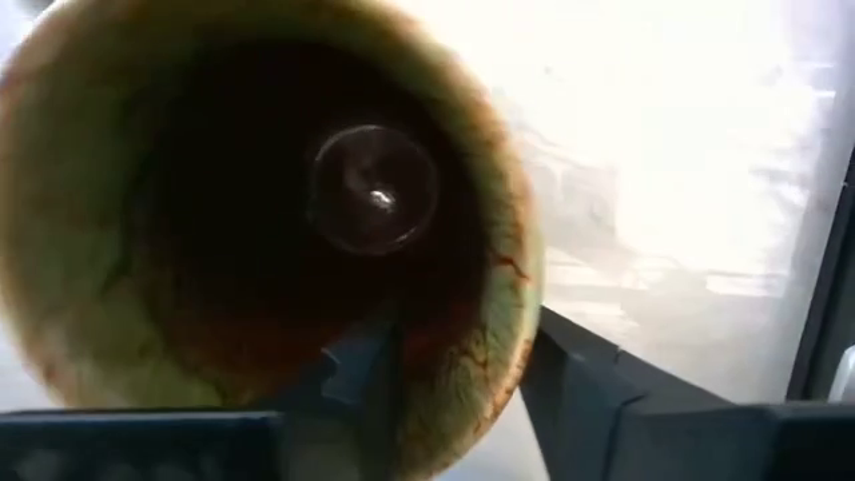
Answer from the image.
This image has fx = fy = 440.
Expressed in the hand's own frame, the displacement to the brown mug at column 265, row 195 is 6.6 cm to the left, 1.7 cm up and 5.2 cm forward.
